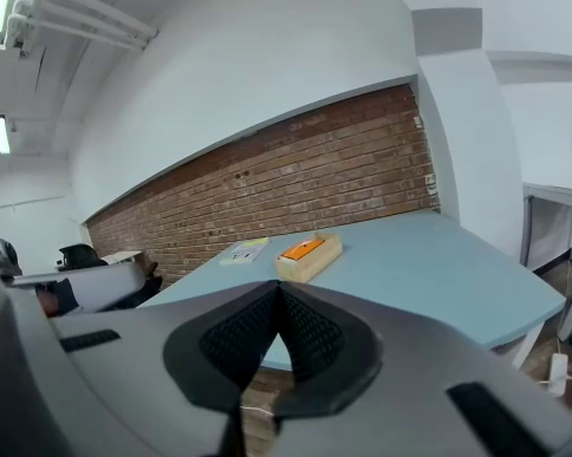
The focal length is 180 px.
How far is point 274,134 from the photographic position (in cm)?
96.2

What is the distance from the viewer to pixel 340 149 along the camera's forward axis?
880 millimetres

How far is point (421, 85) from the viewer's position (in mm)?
552

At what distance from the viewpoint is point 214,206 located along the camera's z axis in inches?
49.51

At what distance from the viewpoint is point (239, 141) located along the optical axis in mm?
1045

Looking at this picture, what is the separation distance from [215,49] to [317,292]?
142.6 cm

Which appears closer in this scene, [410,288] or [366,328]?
[366,328]

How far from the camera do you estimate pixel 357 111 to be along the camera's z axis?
2.578 feet

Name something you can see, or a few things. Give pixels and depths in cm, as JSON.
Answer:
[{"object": "holder", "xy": [311, 254], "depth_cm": 57.5}]

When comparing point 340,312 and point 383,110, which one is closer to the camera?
point 340,312

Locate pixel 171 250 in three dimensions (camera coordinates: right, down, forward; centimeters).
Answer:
(-110.3, 25.0, 159.2)

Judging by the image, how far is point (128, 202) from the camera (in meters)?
1.702

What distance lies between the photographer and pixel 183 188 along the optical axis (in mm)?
1316

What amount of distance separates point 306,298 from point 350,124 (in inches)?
39.00

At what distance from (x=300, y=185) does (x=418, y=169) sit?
0.660 m

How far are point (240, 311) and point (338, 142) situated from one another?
0.984 meters

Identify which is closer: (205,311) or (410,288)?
(205,311)

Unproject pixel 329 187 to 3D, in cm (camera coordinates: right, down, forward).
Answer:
(24.2, -22.6, 96.3)
